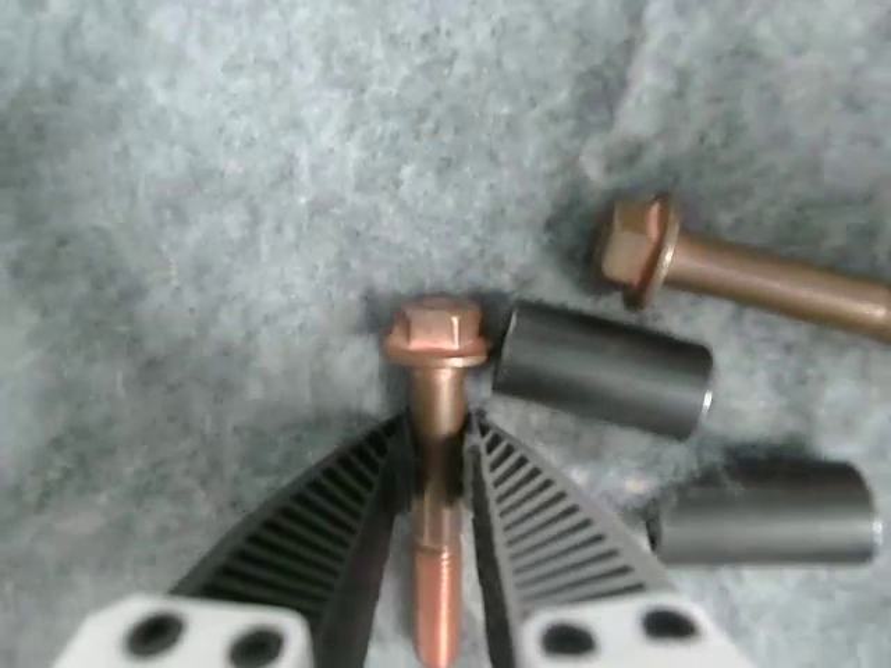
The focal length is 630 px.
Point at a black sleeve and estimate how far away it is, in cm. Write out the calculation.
Pixel: (602, 370)
Edge pixels: (500, 344), (710, 395)
Span in the image = √((710 − 500)² + (395 − 344)²) = 216 px
True span ≈ 3.4 cm
Distance from the camera = focal length × true span ÷ span in the image = 630 × 3.4 ÷ 216 = 9.9 cm
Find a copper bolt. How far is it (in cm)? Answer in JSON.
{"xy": [433, 487], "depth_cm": 11.1}
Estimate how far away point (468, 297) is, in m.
0.115
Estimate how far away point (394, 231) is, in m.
0.115
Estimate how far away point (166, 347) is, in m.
0.126
